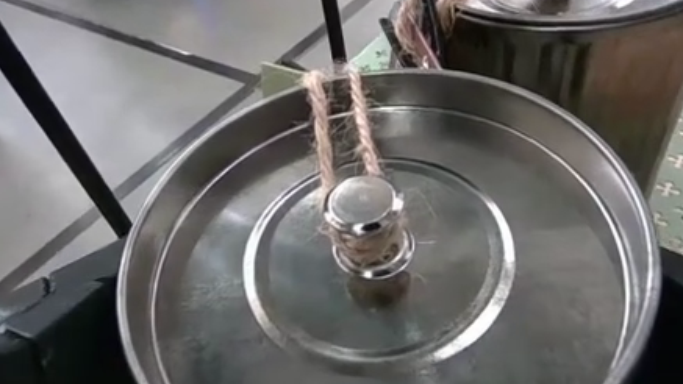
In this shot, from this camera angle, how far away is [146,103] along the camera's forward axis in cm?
214.9

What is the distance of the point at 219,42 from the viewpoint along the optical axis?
243.1 centimetres

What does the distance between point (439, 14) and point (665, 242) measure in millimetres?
277

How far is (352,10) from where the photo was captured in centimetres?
243.5

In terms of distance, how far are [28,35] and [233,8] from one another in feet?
4.163

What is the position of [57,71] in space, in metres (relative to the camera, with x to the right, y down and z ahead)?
(-1.446, -0.616, 2.506)

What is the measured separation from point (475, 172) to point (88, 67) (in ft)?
9.068

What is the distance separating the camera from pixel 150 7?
286.8cm

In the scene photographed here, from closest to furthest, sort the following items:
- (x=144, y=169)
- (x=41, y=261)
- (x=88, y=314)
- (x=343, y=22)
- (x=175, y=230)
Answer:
(x=88, y=314)
(x=175, y=230)
(x=41, y=261)
(x=144, y=169)
(x=343, y=22)

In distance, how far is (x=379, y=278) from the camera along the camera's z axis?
8.4 cm

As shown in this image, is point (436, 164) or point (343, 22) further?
point (343, 22)

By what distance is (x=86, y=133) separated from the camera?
207.1 cm

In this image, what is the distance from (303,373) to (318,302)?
12 mm

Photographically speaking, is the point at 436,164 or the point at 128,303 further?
the point at 436,164

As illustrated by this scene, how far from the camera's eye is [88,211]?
5.702 feet

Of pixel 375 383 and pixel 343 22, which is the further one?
pixel 343 22

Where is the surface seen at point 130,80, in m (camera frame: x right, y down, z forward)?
(-0.981, -0.520, 2.309)

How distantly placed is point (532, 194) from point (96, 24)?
10.571 ft

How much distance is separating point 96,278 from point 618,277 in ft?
0.270

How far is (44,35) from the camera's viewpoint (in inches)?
111.88

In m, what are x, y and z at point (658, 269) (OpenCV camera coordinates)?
(0.047, 0.011, 0.076)

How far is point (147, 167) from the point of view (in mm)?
1849

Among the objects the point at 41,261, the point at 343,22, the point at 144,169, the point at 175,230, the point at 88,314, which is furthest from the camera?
the point at 343,22
